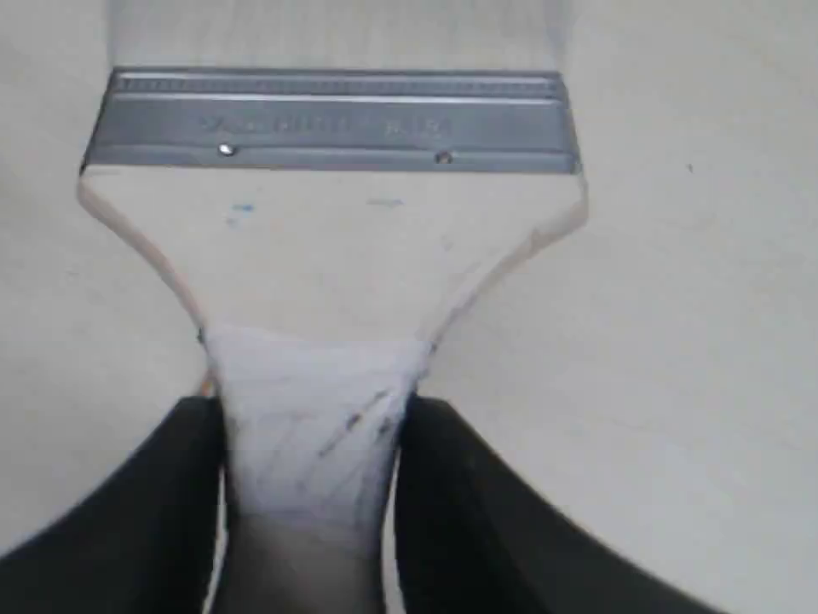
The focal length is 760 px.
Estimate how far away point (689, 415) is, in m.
0.26
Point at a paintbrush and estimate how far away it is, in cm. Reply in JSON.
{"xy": [331, 238], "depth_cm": 11.9}
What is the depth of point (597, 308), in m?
0.27
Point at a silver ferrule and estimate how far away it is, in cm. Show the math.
Location: (331, 119)
Edges: (99, 116), (569, 123)
Span in pixels = √((569 - 99)² + (123 - 116)²) = 470 px
Actual span ≈ 7.9 cm
Distance = focal length · actual span / span in pixels = 760 · 7.9 / 470 = 12.8 cm
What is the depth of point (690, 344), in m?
0.27
